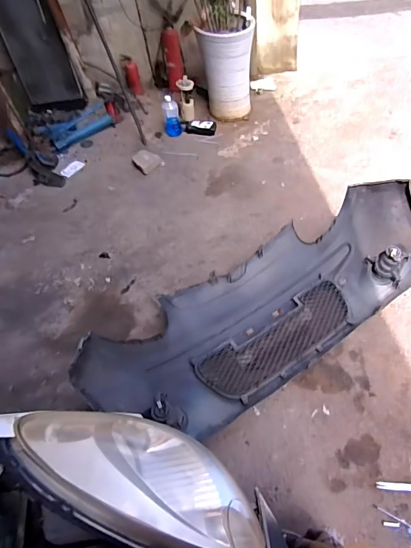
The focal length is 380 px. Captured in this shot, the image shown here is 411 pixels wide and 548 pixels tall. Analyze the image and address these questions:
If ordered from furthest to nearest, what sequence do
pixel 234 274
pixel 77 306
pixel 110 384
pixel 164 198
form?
pixel 164 198
pixel 77 306
pixel 234 274
pixel 110 384

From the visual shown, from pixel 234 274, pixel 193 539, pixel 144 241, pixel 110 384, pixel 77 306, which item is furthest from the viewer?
pixel 144 241

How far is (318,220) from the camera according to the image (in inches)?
92.68

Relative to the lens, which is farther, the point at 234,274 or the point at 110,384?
the point at 234,274

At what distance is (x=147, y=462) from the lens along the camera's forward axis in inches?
28.46

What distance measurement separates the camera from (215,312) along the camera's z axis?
182.0 centimetres

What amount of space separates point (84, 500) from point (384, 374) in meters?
1.425

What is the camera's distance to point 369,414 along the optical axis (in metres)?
1.487

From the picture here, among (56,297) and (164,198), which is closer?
(56,297)

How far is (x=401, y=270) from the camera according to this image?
5.883ft

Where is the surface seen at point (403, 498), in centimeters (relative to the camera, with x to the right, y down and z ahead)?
(73.9, 83.9, 125.0)

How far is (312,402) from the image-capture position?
156.2cm

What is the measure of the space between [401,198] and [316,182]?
2.954 feet

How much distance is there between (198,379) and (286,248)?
0.801 m

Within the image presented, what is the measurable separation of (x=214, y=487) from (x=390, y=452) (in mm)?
1061

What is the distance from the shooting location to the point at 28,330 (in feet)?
7.095

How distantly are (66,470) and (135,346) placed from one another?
99.9cm

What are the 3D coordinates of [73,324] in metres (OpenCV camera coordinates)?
(-0.686, 0.287, 2.137)

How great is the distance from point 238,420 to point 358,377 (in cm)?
58.0

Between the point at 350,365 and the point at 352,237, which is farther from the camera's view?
the point at 352,237

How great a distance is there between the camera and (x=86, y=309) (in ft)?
7.222

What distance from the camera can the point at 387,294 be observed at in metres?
1.803

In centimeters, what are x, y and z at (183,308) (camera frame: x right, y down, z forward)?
(-9.0, 16.8, 176.9)
